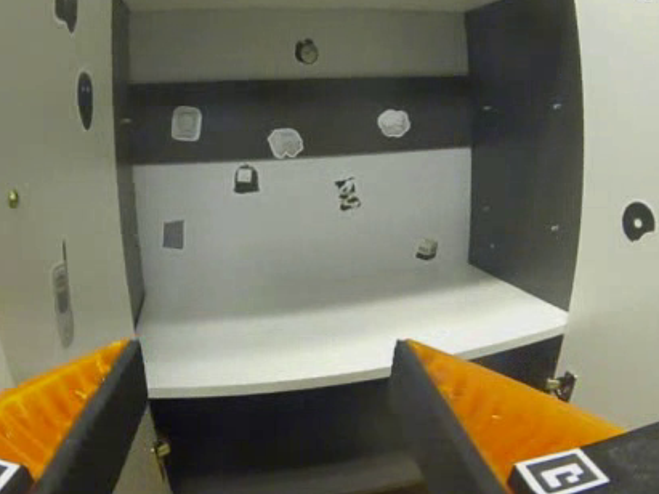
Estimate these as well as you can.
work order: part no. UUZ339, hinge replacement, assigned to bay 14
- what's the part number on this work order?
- UUZ339
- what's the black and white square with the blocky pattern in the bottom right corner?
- a printed fiducial marker
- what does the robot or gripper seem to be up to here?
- it seems to be reaching toward the shelf, though the exact task isn't clear.
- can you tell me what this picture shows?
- two orange and black gripper fingers point into an open cupboard with a bare white shelf and small cutout stickers on its back panel and doors.
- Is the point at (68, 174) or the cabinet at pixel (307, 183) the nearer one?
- the point at (68, 174)
